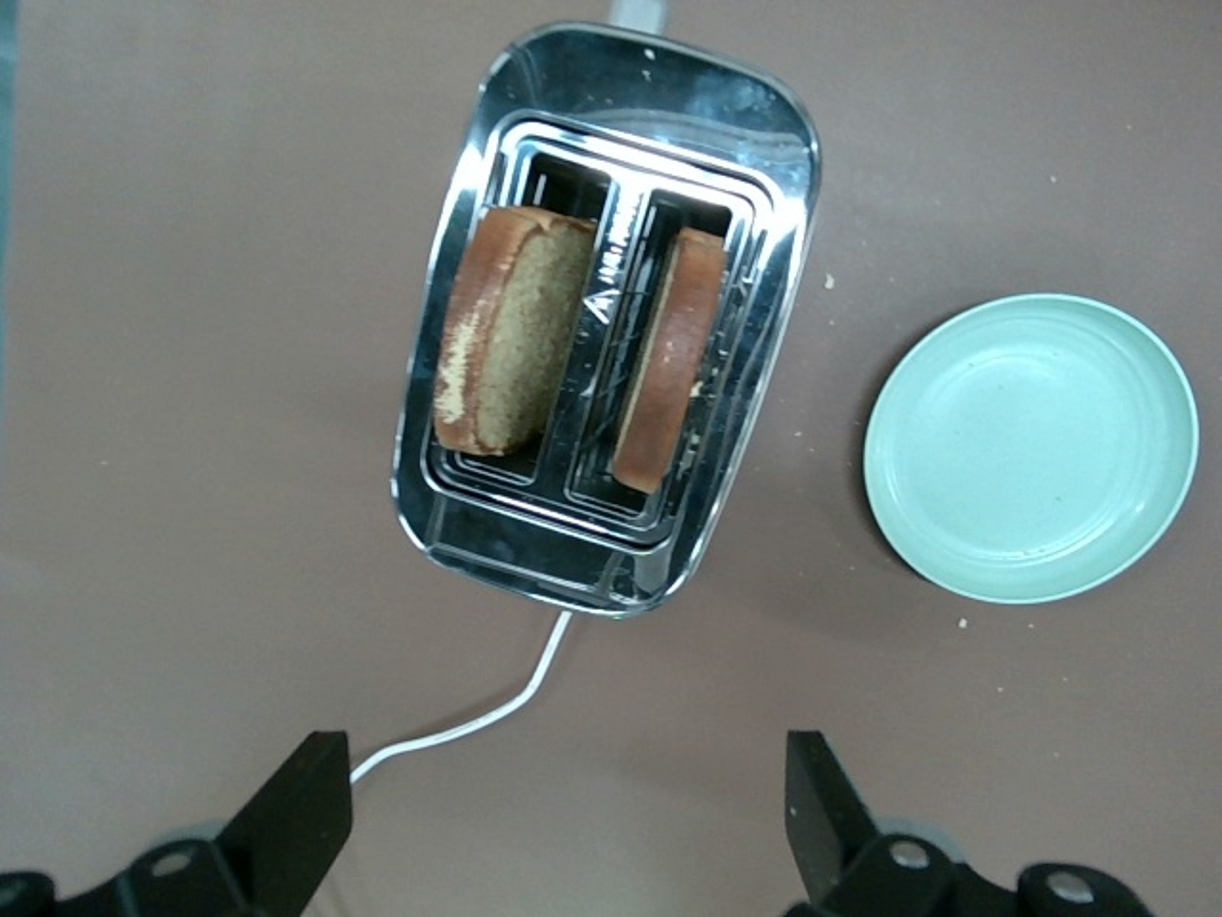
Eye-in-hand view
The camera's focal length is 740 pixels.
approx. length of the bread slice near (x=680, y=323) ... 10.3 cm.
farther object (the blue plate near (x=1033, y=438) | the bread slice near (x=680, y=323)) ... The blue plate.
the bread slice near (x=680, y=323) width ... 2.1 cm.
